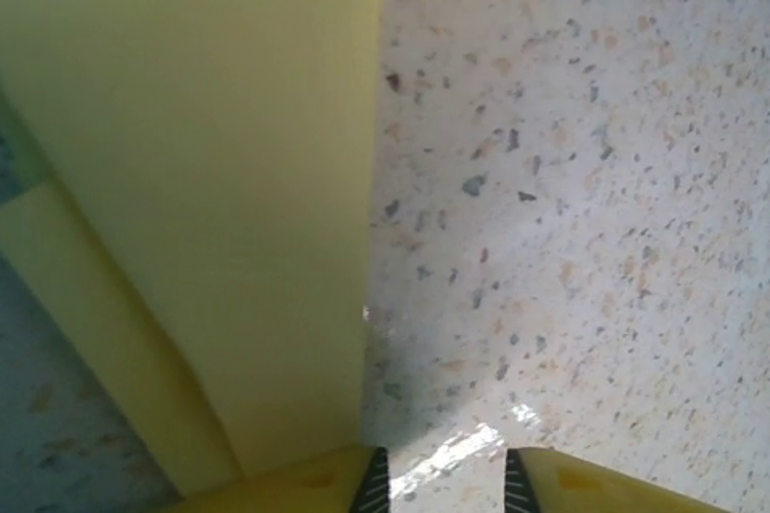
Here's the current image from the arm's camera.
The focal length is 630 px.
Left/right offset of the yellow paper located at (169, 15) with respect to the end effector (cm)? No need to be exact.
left by 3
